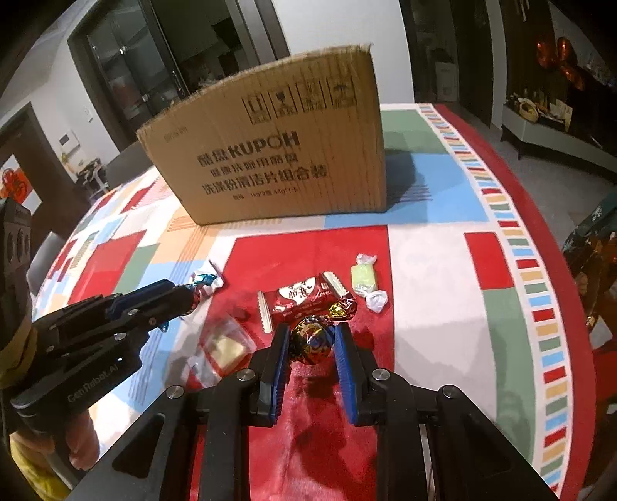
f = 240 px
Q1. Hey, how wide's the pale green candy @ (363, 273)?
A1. About 0.7 inches.

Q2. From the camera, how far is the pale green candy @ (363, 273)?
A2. Roughly 6.8 inches.

